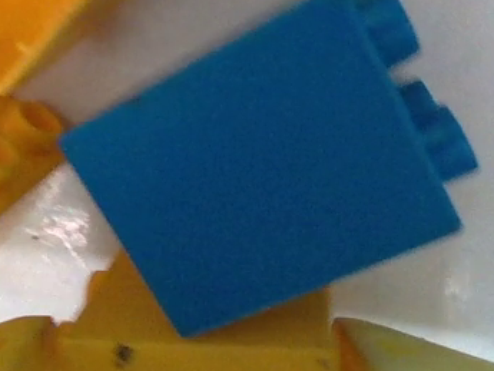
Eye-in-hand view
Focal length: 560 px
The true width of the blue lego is 41 mm.
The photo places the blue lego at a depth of 65 mm.
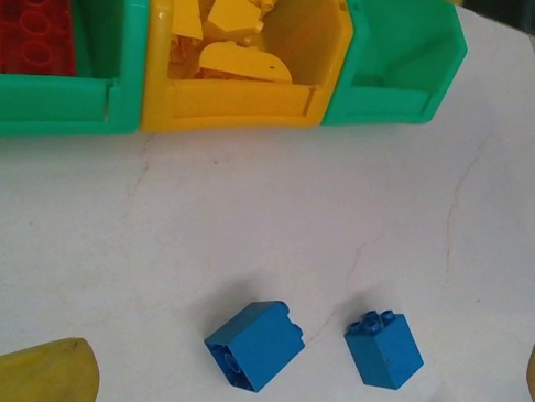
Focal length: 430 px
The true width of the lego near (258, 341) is 48 mm.
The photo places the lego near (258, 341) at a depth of 230 mm.
